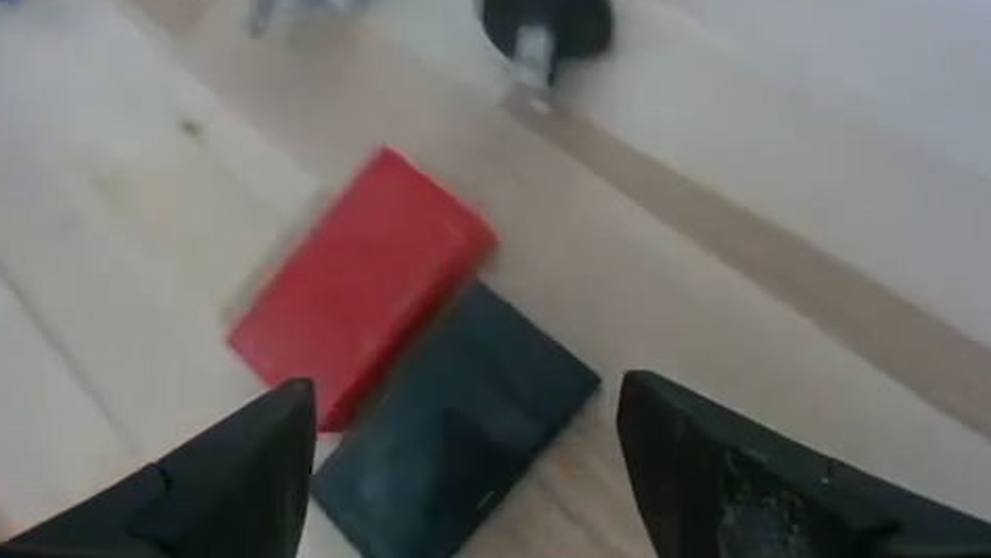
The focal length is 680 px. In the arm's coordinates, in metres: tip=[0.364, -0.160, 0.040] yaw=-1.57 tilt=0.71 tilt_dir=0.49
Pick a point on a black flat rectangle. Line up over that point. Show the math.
Black flat rectangle: at (456, 435)
Going straight down, the gripper lands at: (526, 422)
Offset right in the picture ≈ -0.015 m
Offset up in the picture ≈ -0.002 m
Picture right, in the arm's axes = (cos(yaw), sin(yaw)) = (cos(-1.57), sin(-1.57)) = (0.001, -1.000)
Picture up, in the arm's axes = (-sin(yaw), cos(yaw)) = (1.000, 0.001)
Move = offset right · picture right + offset up · picture up = -0.015 · (0.001, -1.000) + (-0.002) · (1.000, 0.001) = (-0.002, 0.015) m
New position = tip + move = (0.364, -0.160) + (-0.002, 0.015) = (0.362, -0.145) m
Length of the move = √((-0.002)² + 0.015²) = 0.015 m
Lined up before moving (within 0.02 m)? 0.015 < 0.02, so yes
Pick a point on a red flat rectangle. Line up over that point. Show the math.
Red flat rectangle: at (364, 283)
Going straight down, the gripper lands at: (526, 422)
Offset right in the picture ≈ -0.036 m
Offset up in the picture ≈ 0.033 m
Picture right, in the arm's axes = (cos(yaw), sin(yaw)) = (cos(-1.57), sin(-1.57)) = (0.001, -1.000)
Picture up, in the arm's axes = (-sin(yaw), cos(yaw)) = (1.000, 0.001)
Move = offset right · picture right + offset up · picture up = -0.036 · (0.001, -1.000) + 0.033 · (1.000, 0.001) = (0.033, 0.036) m
New position = tip + move = (0.364, -0.160) + (0.033, 0.036) = (0.397, -0.124) m
Length of the move = √(0.033² + 0.036²) = 0.049 m
Lined up before moving (within 0.02 m)? 0.049 ≥ 0.02, so no
